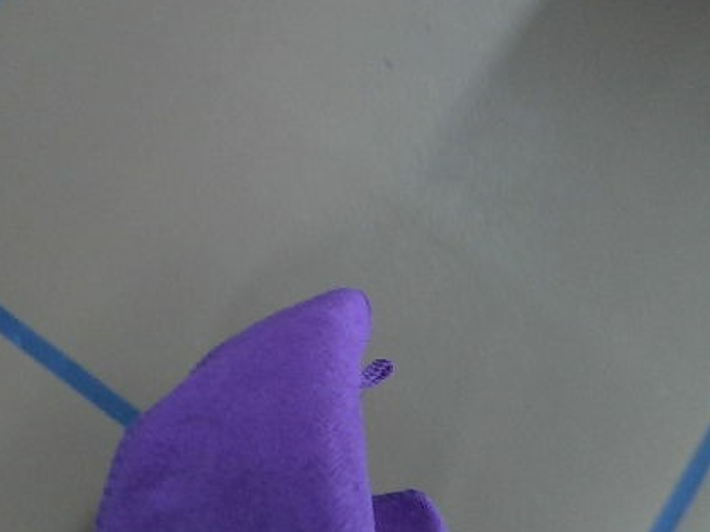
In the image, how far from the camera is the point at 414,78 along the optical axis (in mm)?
407

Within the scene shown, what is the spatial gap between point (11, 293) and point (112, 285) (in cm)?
4.6

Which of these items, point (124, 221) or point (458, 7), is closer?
point (124, 221)

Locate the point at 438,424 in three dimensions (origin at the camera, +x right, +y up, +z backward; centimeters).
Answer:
(3.9, -7.4, -36.8)

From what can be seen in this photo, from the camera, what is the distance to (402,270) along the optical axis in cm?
38.3

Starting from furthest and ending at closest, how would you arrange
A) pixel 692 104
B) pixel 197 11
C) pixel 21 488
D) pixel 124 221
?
pixel 692 104 → pixel 197 11 → pixel 124 221 → pixel 21 488

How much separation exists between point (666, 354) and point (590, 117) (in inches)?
4.96

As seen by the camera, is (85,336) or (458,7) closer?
(85,336)

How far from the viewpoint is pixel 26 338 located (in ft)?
1.137

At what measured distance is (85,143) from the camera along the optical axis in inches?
14.67

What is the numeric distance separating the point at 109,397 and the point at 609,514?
23.7 cm

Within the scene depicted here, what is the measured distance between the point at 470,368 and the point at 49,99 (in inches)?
9.49

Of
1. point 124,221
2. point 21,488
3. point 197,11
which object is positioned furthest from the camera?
point 197,11

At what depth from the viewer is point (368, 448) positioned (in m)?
0.360

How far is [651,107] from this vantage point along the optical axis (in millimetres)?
425

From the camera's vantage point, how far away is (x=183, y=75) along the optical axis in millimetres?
389

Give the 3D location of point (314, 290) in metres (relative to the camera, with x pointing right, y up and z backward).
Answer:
(-0.020, -0.012, -0.373)

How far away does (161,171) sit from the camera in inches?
14.78

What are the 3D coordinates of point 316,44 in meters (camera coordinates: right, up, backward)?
(-0.020, 0.112, -0.404)

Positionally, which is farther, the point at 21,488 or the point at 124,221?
the point at 124,221

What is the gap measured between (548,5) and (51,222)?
279mm

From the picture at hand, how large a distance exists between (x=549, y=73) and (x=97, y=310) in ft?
0.848

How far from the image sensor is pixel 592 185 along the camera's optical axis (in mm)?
409
